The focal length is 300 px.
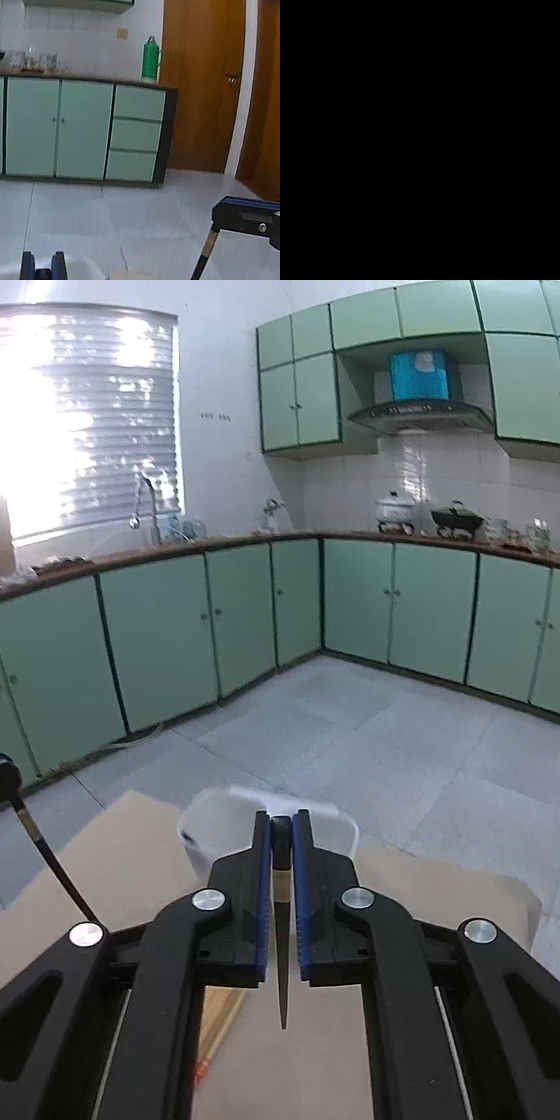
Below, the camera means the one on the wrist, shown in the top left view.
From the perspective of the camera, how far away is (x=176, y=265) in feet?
4.610

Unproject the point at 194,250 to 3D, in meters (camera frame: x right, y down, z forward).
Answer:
(0.328, 0.580, 1.572)

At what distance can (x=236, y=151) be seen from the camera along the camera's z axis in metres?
3.009

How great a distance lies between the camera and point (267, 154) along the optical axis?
2770 mm

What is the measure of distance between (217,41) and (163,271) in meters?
2.184

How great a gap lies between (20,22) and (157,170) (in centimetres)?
160.3

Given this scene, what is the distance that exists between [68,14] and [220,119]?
1.695 metres

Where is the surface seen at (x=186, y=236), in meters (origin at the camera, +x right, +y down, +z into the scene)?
(0.291, 0.545, 1.705)

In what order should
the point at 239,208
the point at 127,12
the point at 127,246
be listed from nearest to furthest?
the point at 239,208 < the point at 127,246 < the point at 127,12

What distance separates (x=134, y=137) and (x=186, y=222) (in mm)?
684

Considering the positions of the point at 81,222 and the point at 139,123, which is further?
the point at 139,123

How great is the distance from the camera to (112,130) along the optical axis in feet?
6.890

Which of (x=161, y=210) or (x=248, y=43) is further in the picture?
(x=248, y=43)

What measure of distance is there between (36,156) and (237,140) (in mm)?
1985

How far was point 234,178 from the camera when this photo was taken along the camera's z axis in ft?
9.880

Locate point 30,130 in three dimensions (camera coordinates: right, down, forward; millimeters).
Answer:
(-729, -75, 1947)

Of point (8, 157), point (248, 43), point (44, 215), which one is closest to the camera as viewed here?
point (44, 215)

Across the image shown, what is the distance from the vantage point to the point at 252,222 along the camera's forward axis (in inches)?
6.89

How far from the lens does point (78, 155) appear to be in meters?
2.082

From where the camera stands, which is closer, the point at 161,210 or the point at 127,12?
the point at 161,210

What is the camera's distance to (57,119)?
6.500 ft

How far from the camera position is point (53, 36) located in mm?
2333

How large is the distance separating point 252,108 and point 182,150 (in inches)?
32.41
